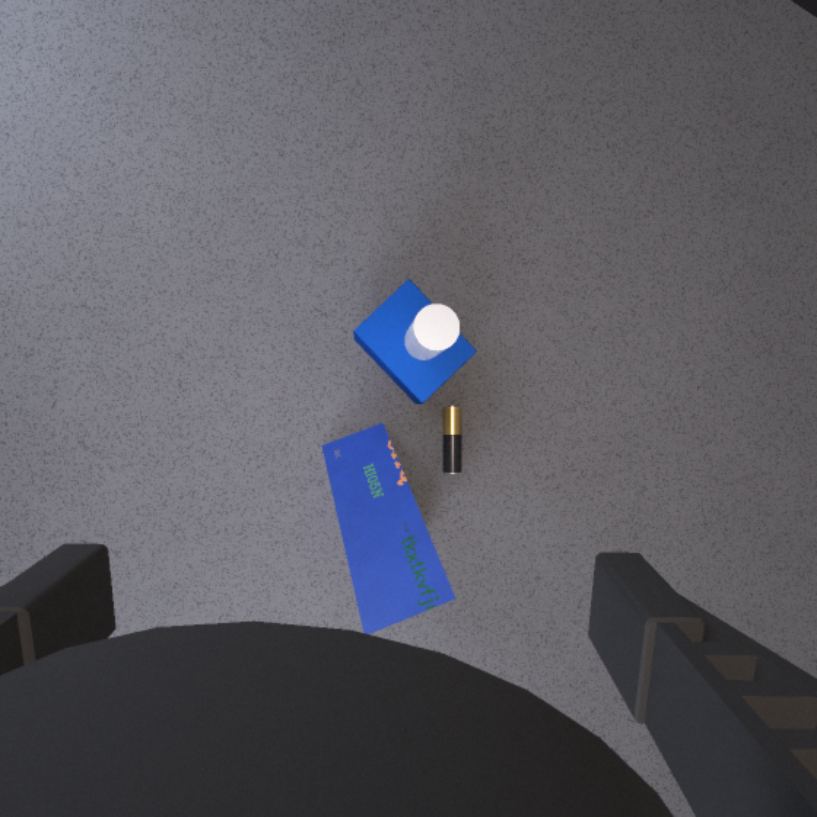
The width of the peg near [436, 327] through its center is 0.026 meters.
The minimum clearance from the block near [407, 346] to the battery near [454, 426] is 0.016 meters.
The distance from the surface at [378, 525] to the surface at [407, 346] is 0.117 meters.
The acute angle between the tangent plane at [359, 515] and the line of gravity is 34 degrees.
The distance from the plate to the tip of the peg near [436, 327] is 0.062 meters.
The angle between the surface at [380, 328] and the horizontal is 0 degrees.
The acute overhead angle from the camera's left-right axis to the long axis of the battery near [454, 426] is 90 degrees.
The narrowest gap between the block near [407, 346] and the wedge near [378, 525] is 0.028 meters.
